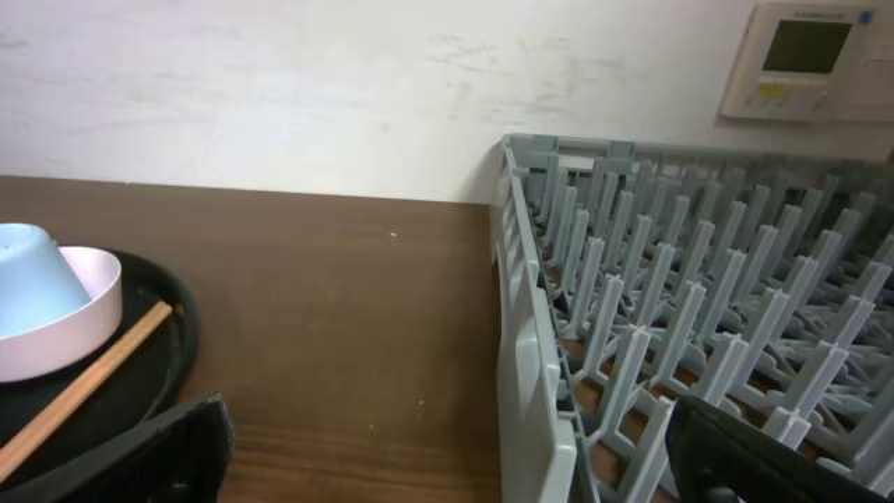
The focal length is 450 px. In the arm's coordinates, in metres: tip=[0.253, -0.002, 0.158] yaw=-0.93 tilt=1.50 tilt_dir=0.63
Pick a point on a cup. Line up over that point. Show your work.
Cup: at (45, 294)
Spot straight below the gripper: below the image
Error right in the image: about -0.264 m
Error up in the image: about 0.183 m
Image right, in the arm's axes = (cos(yaw), sin(yaw)) = (cos(-0.93), sin(-0.93)) = (0.598, -0.802)
Image up, in the arm's axes = (-sin(yaw), cos(yaw)) = (0.802, 0.598)
Move = error right * image right + error up * image up = -0.264 * (0.598, -0.802) + 0.183 * (0.802, 0.598) = (-0.011, 0.321) m
New position = tip + move = (0.253, -0.002) + (-0.011, 0.321) = (0.242, 0.319) m
Distance to move = sqrt((-0.011)^2 + 0.321^2) = 0.321 m
Lined up already (within 0.02 m)? 0.321 >= 0.02, so no
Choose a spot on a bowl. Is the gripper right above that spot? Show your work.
Bowl: at (42, 350)
Spot straight below the gripper: below the image
Error right in the image: about -0.258 m
Error up in the image: about 0.160 m
Image right, in the arm's axes = (cos(yaw), sin(yaw)) = (cos(-0.93), sin(-0.93)) = (0.598, -0.802)
Image up, in the arm's axes = (-sin(yaw), cos(yaw)) = (0.802, 0.598)
Move = error right * image right + error up * image up = -0.258 * (0.598, -0.802) + 0.160 * (0.802, 0.598) = (-0.026, 0.303) m
New position = tip + move = (0.253, -0.002) + (-0.026, 0.303) = (0.227, 0.301) m
Distance to move = sqrt((-0.026)^2 + 0.303^2) = 0.304 m
Lined up (within 0.02 m)? 0.304 >= 0.02, so no
